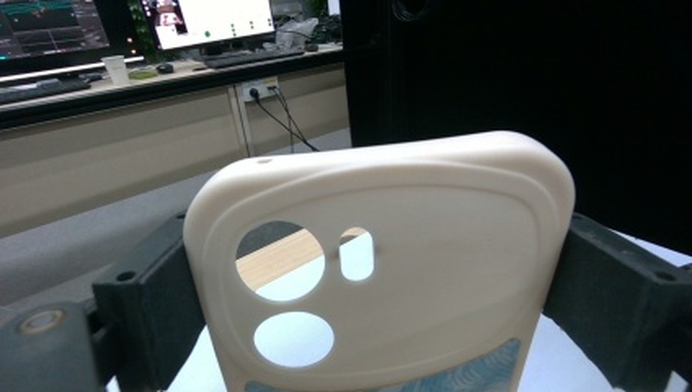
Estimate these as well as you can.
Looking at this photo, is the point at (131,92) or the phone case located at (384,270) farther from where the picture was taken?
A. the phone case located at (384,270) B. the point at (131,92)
B. the point at (131,92)
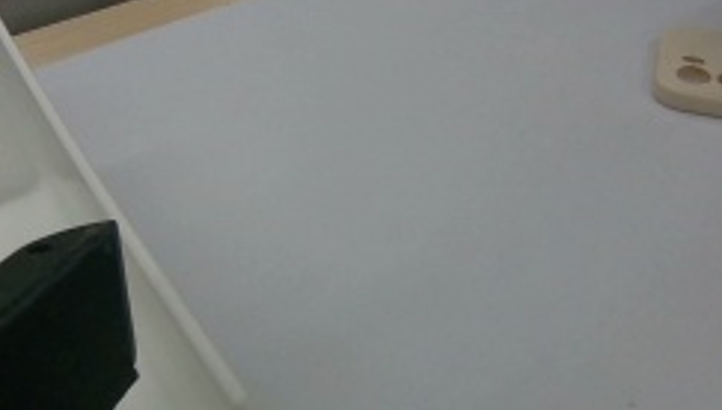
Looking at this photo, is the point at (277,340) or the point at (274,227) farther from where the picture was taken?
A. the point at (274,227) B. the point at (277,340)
A. the point at (274,227)
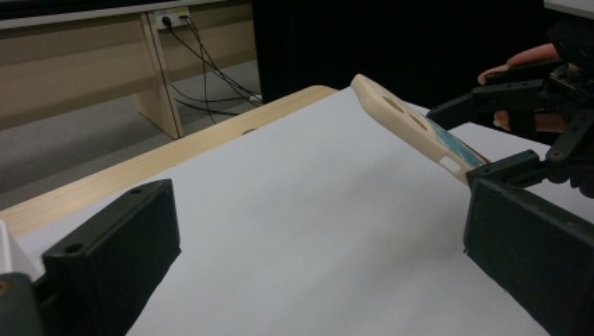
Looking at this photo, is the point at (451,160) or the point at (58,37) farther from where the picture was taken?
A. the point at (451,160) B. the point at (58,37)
B. the point at (58,37)
